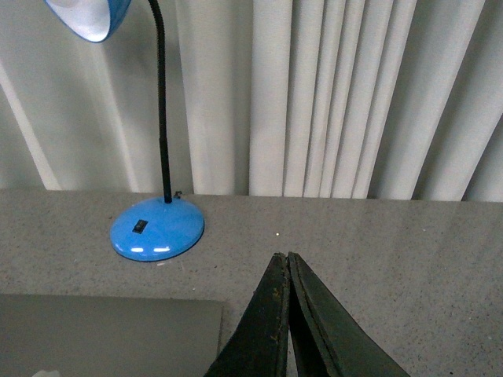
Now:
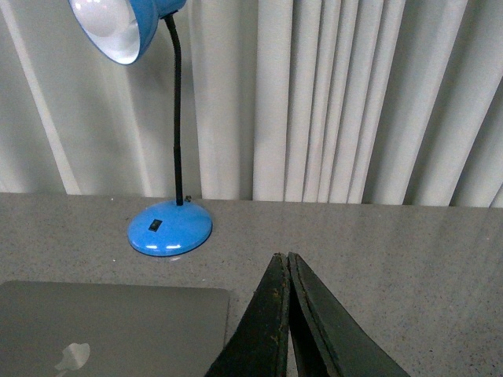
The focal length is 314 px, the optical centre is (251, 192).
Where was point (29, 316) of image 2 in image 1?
out of view
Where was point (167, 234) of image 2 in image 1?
[154, 235]
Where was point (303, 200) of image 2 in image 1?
[304, 195]
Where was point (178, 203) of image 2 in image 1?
[167, 201]
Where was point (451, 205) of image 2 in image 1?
[464, 200]
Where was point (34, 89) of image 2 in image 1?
out of view
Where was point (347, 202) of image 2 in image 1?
[352, 197]
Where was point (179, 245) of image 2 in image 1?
[168, 248]
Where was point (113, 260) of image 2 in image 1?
[93, 266]
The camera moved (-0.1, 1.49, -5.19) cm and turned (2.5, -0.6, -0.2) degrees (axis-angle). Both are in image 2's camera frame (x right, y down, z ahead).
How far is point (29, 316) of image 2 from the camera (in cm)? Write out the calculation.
In image 1: out of view, so can't triangulate
Estimated depth ≈ 37.8 cm
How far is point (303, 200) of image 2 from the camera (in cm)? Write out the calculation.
In image 1: (304, 195)
Lens distortion: small
With the camera's turn undone = (304, 195) rotated by (-2.5, 0.6, 0.2) degrees = (307, 209)
Shift in y = 209 − 200 = 9 px, too small to triangulate
Estimated depth ≈ 62.2 cm
